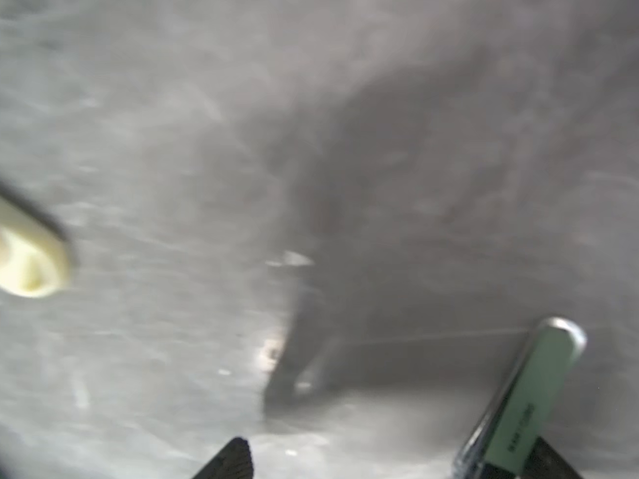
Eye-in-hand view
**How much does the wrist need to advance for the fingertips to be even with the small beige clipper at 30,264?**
15 millimetres.

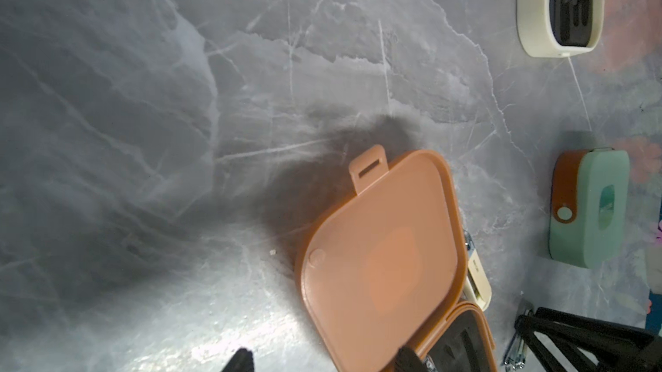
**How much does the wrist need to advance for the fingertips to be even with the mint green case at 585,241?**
163 millimetres.

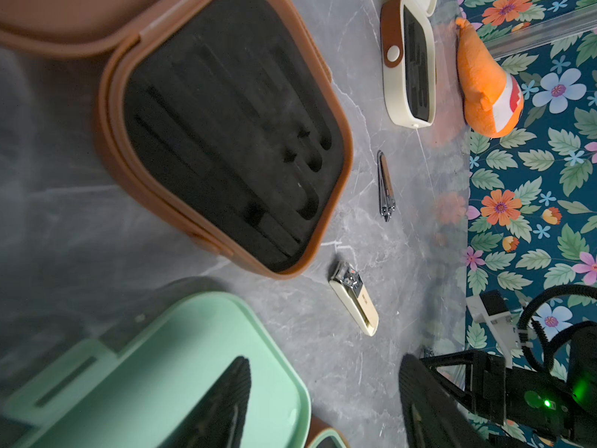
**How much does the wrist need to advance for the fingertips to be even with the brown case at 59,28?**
15 millimetres.

